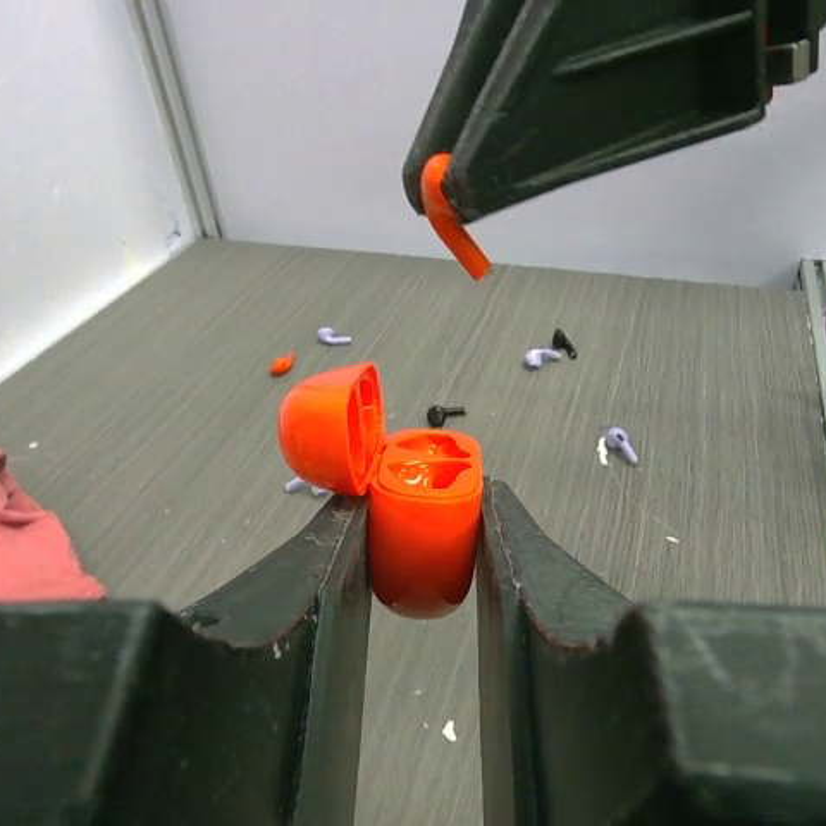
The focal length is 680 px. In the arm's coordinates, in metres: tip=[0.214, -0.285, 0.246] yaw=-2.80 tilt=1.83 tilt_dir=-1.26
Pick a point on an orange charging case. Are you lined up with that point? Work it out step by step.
Orange charging case: pixel (425, 518)
Where the gripper would land if lowered vertically: (418, 492)
Gap right in the picture ≈ 0.004 m
Gap up in the picture ≈ -0.029 m
Picture right, in the arm's axes = (cos(yaw), sin(yaw)) = (cos(-2.80), sin(-2.80)) = (-0.942, -0.335)
Picture up, in the arm's axes = (-sin(yaw), cos(yaw)) = (0.335, -0.942)
Move = gap right × picture right + gap up × picture up = 0.004 × (-0.942, -0.335) + (-0.029) × (0.335, -0.942) = (-0.013, 0.026) m
Goal = tip + move = (0.214, -0.285) + (-0.013, 0.026) = (0.201, -0.259) m
Distance to move = √((-0.013)² + 0.026²) = 0.029 m
Lined up (within 0.02 m)? 0.029 ≥ 0.02, so no
